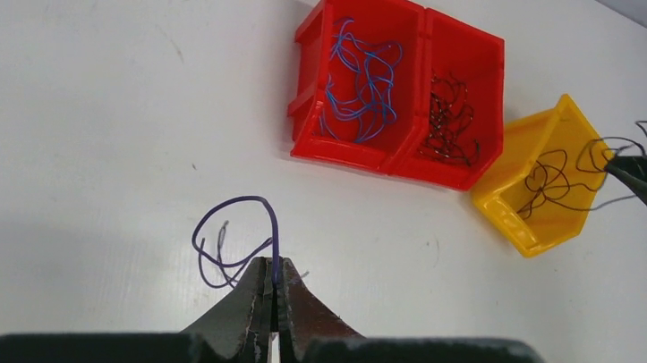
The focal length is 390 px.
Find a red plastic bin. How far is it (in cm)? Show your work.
Location: (389, 20)
Opposite edges: (298, 86), (429, 86)
Apparent size = 429 − 298 = 131 px
Actual size ≈ 13.7 cm
Distance from the camera = focal length × actual size / apparent size = 390 × 13.7 / 131 = 40.8 cm
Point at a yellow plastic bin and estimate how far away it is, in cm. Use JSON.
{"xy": [536, 134], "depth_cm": 48.9}
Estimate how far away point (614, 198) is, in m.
0.636
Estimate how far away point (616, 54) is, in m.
0.677
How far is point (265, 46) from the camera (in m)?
0.436
